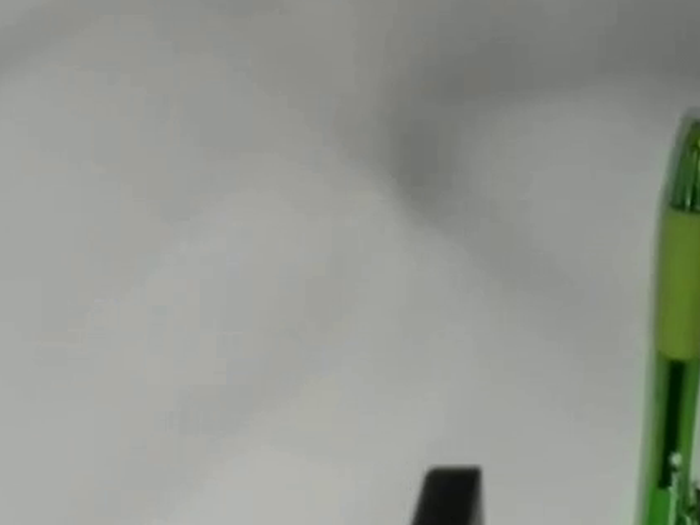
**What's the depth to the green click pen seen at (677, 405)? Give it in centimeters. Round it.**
approximately 25 cm

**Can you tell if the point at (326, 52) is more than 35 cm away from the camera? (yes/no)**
no

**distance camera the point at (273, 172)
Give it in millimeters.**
approximately 251 mm

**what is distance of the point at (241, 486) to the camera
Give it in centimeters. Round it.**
approximately 28 cm

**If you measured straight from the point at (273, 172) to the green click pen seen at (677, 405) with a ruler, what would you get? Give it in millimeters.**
approximately 96 mm

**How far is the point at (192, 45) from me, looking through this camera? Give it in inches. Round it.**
approximately 10 in

